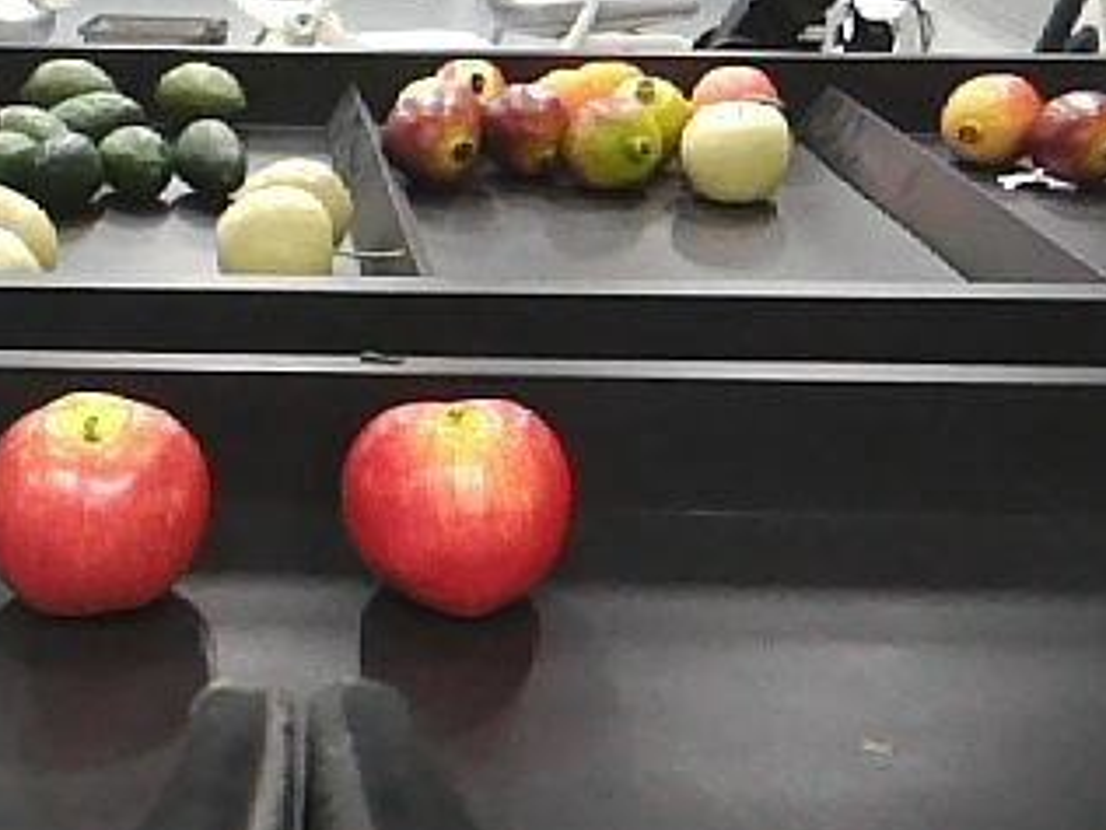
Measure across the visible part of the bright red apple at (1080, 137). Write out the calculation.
Real span: about 7.2 cm
Endpoints: (1062, 176), (1104, 91)
Apparent span = sqrt((1104 - 1062)^2 + (176 - 91)^2) = 95 px
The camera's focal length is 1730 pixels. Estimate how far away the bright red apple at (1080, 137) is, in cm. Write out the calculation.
Distance = focal length * real span / apparent span = 1730 * 7.2 / 95 = 131.1 cm
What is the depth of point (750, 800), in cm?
61.2
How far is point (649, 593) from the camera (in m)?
0.758
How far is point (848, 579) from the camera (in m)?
0.771
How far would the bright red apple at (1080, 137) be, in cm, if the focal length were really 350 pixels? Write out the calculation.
Distance = focal length * real span / apparent span = 350 * 7.2 / 95 = 26.5 cm
